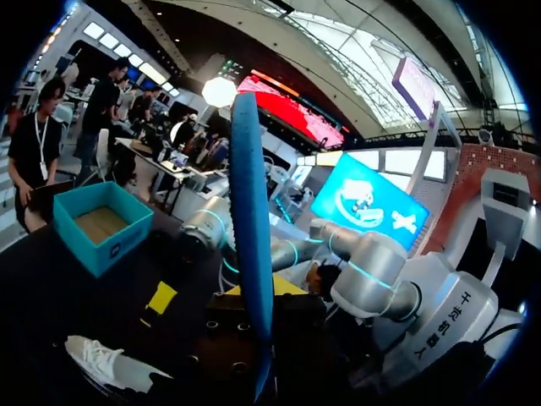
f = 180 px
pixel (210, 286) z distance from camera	0.69 m
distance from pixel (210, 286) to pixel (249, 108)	0.77 m
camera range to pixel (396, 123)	3.83 m
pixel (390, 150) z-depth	2.97 m
